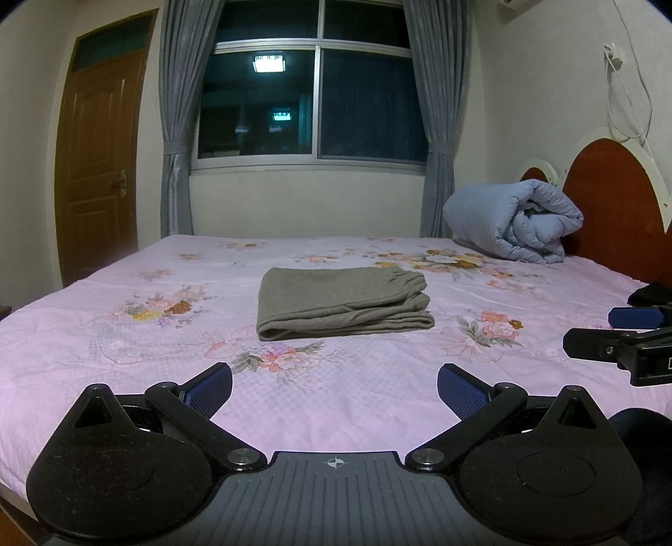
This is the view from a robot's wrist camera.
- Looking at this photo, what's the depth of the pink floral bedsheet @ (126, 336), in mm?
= 433
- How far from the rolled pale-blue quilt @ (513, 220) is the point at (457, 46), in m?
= 1.613
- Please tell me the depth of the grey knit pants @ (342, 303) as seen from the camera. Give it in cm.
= 49.2
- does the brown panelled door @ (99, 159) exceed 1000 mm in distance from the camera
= Yes
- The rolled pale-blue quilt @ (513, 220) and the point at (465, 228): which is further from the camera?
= point at (465, 228)
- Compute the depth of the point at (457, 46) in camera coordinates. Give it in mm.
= 1623
